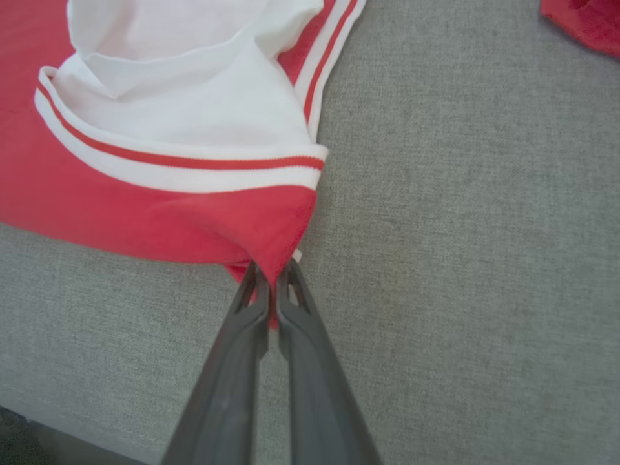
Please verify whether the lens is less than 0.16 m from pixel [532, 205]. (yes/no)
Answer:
yes
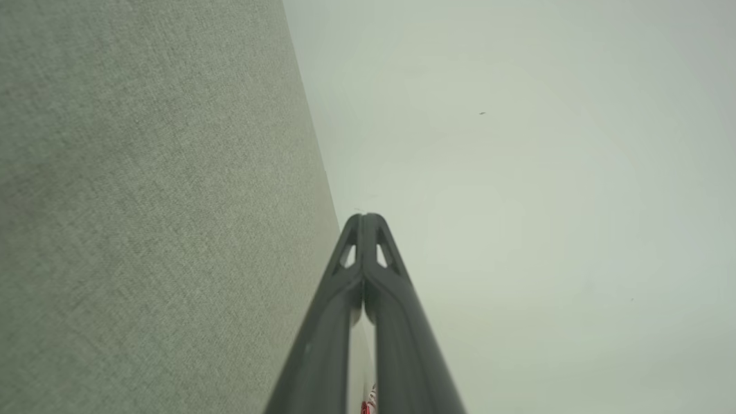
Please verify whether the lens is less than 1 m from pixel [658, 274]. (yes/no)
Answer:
yes
